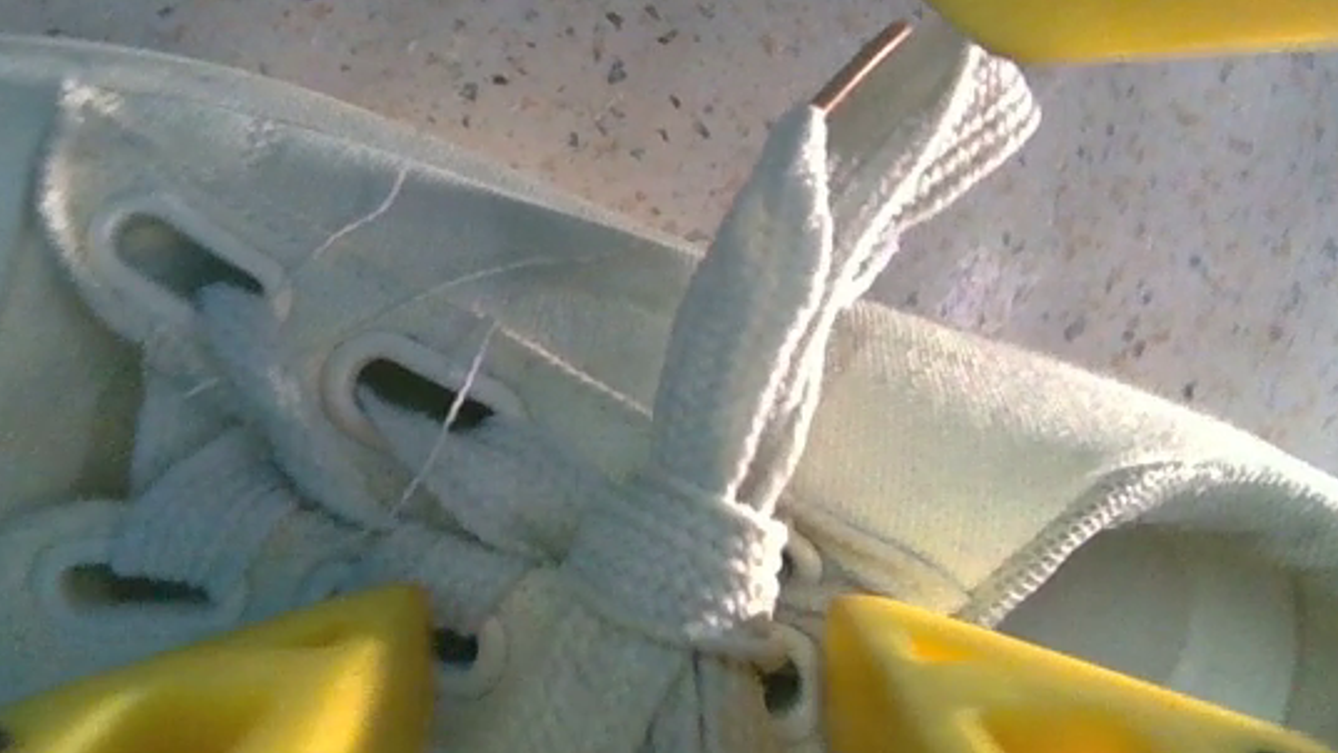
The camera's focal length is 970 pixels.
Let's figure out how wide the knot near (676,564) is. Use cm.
1.2 cm
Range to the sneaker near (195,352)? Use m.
0.104 m
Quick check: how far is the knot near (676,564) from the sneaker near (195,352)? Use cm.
5.8 cm
